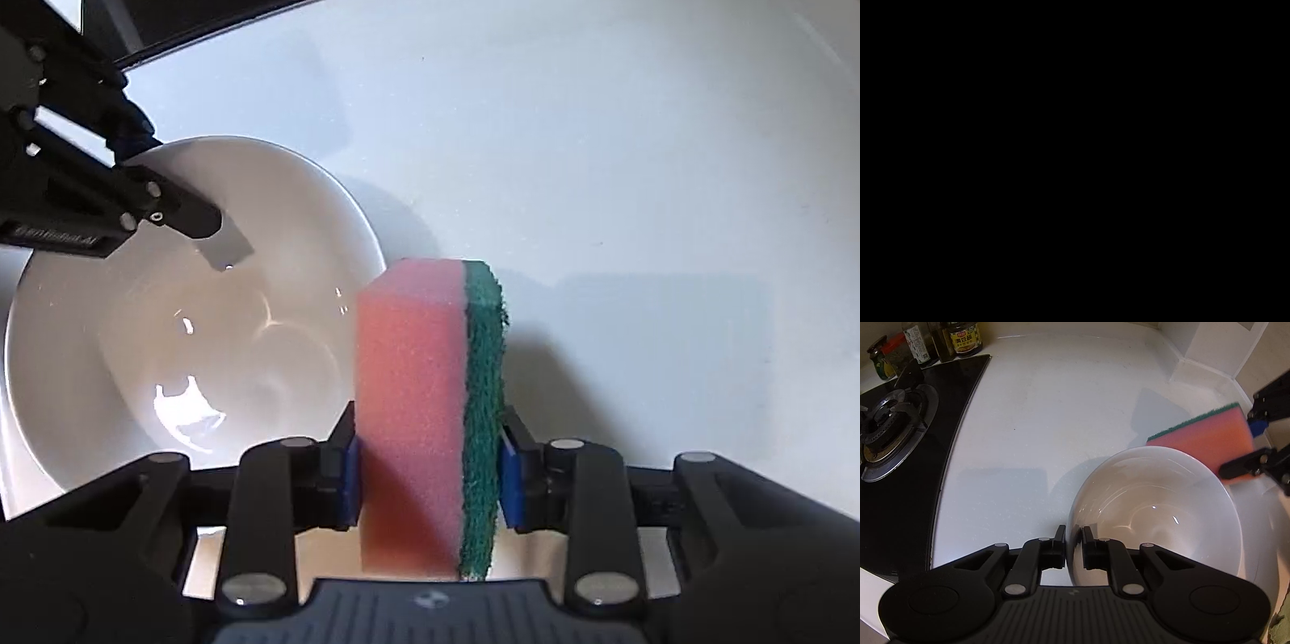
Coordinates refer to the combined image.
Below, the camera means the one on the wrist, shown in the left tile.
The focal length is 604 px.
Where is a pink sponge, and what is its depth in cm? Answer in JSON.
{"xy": [415, 381], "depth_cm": 11.4}
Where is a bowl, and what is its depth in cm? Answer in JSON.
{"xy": [125, 364], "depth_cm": 25.3}
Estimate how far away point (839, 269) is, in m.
0.28
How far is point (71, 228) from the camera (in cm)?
17.5
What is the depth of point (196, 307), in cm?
26.8
